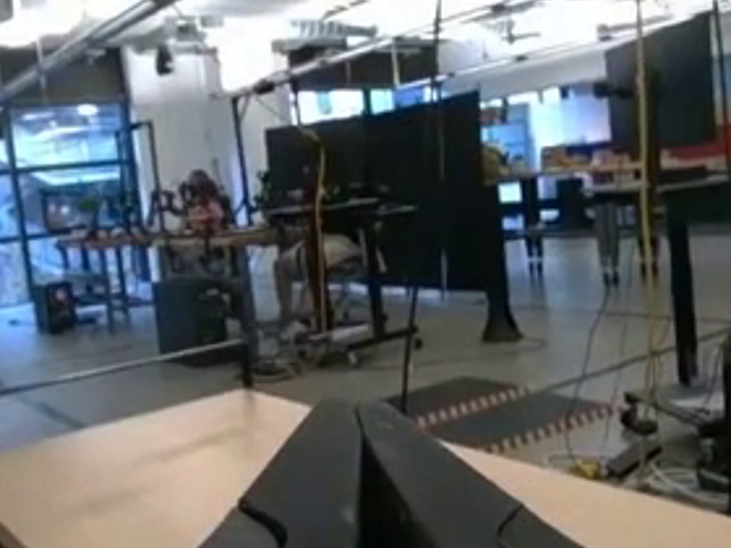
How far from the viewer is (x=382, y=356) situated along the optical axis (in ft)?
14.692

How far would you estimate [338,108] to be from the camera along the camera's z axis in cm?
516.3

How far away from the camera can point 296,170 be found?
4.623 meters

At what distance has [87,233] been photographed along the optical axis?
4.826 meters

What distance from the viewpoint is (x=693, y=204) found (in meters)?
2.898

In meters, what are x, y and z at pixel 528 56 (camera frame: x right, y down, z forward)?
(0.953, -1.295, 5.163)

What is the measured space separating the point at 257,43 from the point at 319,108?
1.801 feet

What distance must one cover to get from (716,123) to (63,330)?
355.8cm

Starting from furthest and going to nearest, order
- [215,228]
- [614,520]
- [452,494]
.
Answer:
[215,228]
[614,520]
[452,494]

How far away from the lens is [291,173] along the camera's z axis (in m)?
4.624

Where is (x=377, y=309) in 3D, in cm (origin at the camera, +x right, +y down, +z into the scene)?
(5.1, 19.5, 469.4)

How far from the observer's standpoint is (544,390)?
3645 mm

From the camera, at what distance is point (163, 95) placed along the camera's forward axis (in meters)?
5.002

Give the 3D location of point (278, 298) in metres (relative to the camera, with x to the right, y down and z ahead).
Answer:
(-0.504, 0.141, 4.753)

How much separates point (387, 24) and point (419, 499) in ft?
17.750

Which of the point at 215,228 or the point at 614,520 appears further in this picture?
the point at 215,228

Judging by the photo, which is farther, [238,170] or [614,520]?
[238,170]

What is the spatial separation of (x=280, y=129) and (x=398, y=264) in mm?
984

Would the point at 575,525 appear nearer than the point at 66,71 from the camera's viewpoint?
Yes

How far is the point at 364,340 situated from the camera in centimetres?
461.9

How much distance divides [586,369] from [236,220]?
2.160m

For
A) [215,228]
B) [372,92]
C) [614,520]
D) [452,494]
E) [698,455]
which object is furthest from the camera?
[372,92]

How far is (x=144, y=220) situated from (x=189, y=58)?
101.6 centimetres
